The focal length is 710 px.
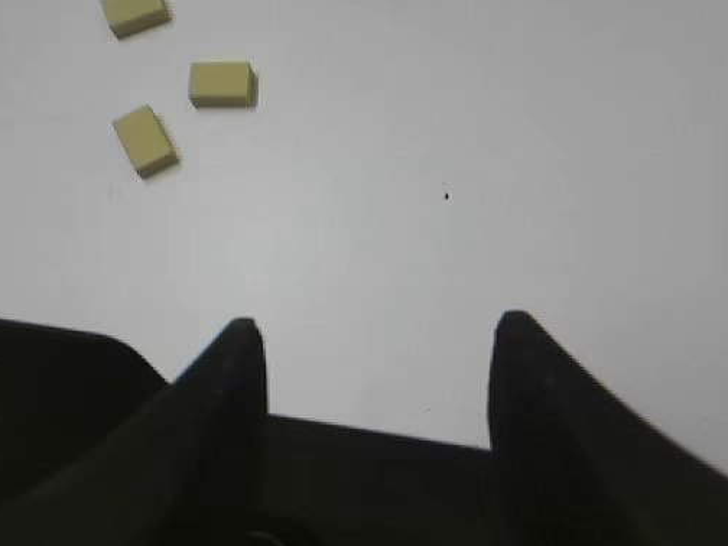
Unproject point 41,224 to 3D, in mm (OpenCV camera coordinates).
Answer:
(-160, -24, 359)

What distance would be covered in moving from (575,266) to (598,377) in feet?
0.171

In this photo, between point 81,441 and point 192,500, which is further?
point 81,441

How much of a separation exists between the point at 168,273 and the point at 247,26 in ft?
0.467

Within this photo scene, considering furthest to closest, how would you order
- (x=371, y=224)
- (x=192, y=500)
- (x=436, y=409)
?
1. (x=371, y=224)
2. (x=436, y=409)
3. (x=192, y=500)

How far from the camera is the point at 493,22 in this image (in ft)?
1.222

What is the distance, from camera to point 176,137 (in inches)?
14.45

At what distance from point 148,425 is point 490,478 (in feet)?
0.800

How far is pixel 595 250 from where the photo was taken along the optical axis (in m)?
0.334

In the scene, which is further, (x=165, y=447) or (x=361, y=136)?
(x=361, y=136)

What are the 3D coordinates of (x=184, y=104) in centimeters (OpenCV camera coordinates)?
(-9.5, -8.9, 37.2)

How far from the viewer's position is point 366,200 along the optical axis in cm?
35.0

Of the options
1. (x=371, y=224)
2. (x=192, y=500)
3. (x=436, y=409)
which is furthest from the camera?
(x=371, y=224)

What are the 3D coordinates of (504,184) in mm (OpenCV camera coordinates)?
(70, -44, 347)

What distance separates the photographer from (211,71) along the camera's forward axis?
0.365 metres

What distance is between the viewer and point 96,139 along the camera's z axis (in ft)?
1.214

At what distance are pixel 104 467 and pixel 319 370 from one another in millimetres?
252

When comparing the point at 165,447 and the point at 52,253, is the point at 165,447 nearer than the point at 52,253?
Yes

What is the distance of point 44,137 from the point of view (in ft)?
1.222

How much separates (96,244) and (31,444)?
0.310 feet

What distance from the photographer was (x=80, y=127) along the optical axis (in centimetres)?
37.2

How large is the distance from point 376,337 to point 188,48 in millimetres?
189

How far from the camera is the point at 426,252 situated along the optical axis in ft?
1.117
